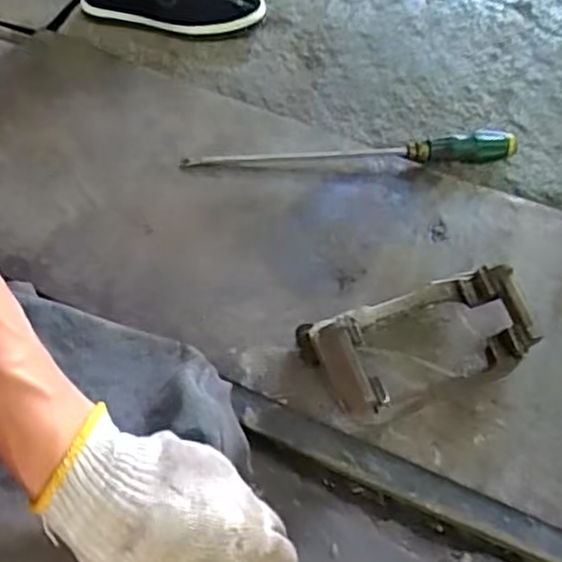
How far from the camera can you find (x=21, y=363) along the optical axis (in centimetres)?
33.1

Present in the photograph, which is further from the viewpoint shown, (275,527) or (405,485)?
(405,485)

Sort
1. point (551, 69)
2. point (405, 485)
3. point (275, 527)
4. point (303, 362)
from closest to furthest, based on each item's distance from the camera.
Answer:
point (275, 527) → point (405, 485) → point (303, 362) → point (551, 69)

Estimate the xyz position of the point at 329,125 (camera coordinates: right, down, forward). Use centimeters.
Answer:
(5.9, -19.2, 82.1)

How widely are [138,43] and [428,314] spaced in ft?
1.891

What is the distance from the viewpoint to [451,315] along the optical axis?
0.626 meters

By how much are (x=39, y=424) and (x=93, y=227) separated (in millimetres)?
401

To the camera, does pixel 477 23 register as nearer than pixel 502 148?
No

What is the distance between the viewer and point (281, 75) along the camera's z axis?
2.900 feet

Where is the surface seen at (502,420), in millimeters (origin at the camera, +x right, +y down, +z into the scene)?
(192, 122, 565)

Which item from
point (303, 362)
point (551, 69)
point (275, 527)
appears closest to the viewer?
point (275, 527)

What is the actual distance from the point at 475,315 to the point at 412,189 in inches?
7.53

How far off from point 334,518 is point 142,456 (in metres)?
0.208

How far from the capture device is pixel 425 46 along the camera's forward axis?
91.5cm

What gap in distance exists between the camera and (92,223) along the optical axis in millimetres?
703

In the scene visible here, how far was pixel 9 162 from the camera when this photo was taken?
2.433 ft

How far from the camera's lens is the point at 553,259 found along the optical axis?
683 mm

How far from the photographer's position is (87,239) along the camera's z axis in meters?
0.685

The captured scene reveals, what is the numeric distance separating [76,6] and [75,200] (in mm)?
387

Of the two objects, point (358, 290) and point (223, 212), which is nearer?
point (358, 290)

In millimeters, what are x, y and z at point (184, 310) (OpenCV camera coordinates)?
(-93, 28, 628)

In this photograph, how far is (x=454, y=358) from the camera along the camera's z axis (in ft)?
1.953

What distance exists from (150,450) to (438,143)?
53.2 centimetres
